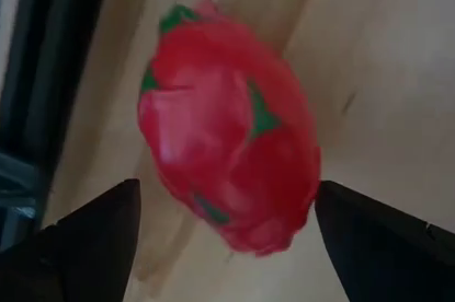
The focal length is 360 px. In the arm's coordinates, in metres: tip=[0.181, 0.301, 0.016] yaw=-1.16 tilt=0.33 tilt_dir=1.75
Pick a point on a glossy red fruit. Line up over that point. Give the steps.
Glossy red fruit: at (229, 162)
Where the gripper would land: (229, 198)
Error right in the picture ≈ 0.004 m
Error up in the picture ≈ 0.019 m
Picture right, in the arm's axes = (cos(yaw), sin(yaw)) = (cos(-1.16), sin(-1.16)) = (0.399, -0.917)
Picture up, in the arm's axes = (-sin(yaw), cos(yaw)) = (0.917, 0.399)
Move = error right × picture right + error up × picture up = 0.004 × (0.399, -0.917) + 0.019 × (0.917, 0.399) = (0.019, 0.004) m
Target = tip + move = (0.181, 0.301) + (0.019, 0.004) = (0.200, 0.305) m
Distance to move = √(0.019² + 0.004²) = 0.019 m
Lined up to begin with (within 0.02 m)? 0.019 < 0.02, so yes
